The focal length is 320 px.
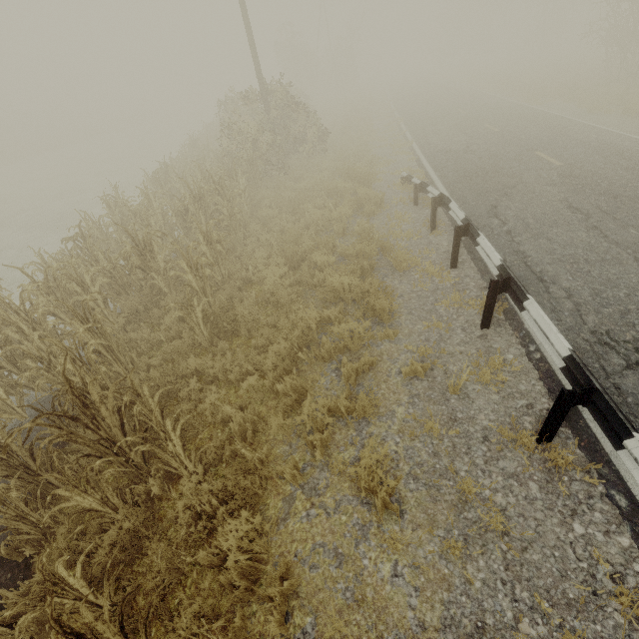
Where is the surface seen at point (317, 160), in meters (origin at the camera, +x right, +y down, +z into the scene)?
(-0.12, -7.66, 15.38)

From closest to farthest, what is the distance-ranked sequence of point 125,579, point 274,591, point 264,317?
point 274,591
point 125,579
point 264,317

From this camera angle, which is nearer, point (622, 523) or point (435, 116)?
point (622, 523)

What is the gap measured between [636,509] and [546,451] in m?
0.78

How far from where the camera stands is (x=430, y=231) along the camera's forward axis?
826cm

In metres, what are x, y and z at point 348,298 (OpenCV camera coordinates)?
(0.55, -0.40, 5.94)

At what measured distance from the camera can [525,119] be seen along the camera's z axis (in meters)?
15.6

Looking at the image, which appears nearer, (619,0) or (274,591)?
(274,591)

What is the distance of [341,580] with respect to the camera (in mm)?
3035

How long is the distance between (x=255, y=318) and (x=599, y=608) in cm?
591

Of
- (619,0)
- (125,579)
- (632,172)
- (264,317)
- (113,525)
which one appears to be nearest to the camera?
(125,579)

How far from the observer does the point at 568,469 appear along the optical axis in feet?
11.4

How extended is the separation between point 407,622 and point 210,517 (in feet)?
7.51

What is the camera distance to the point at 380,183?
1203cm

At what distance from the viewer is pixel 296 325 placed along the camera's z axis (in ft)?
18.9

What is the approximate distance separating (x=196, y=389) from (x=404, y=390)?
3.46 metres

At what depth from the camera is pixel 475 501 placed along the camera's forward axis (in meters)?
3.38

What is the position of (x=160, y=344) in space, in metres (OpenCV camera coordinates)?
(-3.25, 0.52, 6.51)

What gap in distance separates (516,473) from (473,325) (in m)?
2.49

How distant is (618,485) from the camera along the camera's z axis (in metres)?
3.21

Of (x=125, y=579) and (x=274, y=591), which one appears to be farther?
(x=125, y=579)

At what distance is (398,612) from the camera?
280 cm
